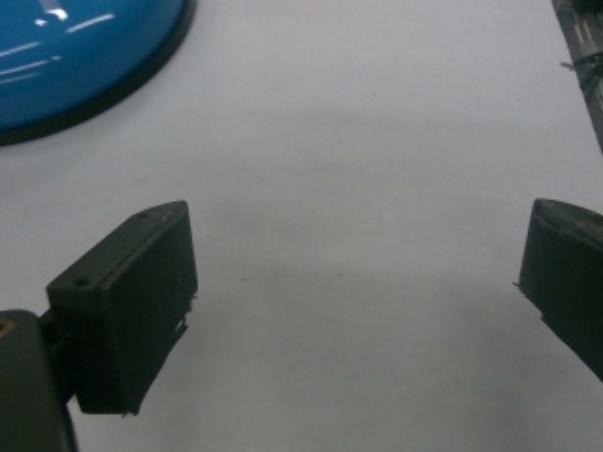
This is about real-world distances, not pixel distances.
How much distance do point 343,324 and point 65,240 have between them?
90 mm

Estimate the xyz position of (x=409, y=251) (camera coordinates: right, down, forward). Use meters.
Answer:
(0.033, 0.008, 0.124)

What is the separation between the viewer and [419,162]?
13.9 centimetres

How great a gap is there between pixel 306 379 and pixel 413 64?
0.414 feet

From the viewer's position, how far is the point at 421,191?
0.133 metres

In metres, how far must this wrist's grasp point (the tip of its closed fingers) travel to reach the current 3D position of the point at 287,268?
0.025

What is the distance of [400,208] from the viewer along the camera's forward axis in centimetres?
13.1

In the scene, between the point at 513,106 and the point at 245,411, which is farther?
the point at 513,106

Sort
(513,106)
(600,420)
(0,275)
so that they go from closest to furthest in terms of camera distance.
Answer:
(600,420) → (0,275) → (513,106)

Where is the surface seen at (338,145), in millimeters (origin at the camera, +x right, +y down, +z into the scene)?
(13, -28, 144)

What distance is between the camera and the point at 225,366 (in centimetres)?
11.1

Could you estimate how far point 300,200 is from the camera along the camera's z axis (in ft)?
0.441

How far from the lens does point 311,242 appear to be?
0.417 ft

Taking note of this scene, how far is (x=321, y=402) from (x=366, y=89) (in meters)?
0.112

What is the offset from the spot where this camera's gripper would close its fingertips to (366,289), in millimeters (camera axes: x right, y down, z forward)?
(3, 12, 7)

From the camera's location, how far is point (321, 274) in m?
0.122

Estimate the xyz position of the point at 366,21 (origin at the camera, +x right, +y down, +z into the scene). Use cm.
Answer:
(2.8, -8.8, 17.5)

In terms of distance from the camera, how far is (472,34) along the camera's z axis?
0.169 meters

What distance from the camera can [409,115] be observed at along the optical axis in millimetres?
149

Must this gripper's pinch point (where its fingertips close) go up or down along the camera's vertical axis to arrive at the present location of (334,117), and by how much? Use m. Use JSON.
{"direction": "up", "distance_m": 0.046}

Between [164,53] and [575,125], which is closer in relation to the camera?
[575,125]

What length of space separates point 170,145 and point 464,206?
103 millimetres

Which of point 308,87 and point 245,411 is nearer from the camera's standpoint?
point 245,411

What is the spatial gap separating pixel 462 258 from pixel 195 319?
80 mm

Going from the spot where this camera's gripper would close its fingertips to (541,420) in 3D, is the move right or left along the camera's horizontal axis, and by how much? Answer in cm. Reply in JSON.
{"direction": "right", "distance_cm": 4.5}

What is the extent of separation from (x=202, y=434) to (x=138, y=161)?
91mm

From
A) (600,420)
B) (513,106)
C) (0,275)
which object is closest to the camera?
(600,420)
